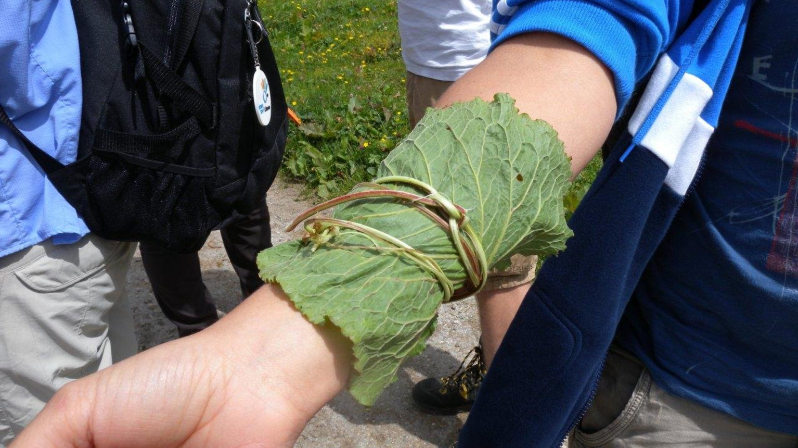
**Question:** I need to know which of the point at (660,263) and the hiking boot is farther from the camera. Answer in a sentence.
**Answer:** The hiking boot is further away.

**Question:** What's the camera depth reading for the point at (360,341)? Roughly is fine. Answer in a sentence.
**Answer:** I'd estimate 1.0 m.

**Question:** At what distance from the camera does the point at (174,36) appear? Roughly is fine. Tell me briefly.
**Answer:** Approximately 1.6 m.

**Question:** In this picture, how far from the camera is the point at (153,141)? Roughly is fine. Answer in a sentence.
**Answer:** The camera is 1.6 m from the point at (153,141).

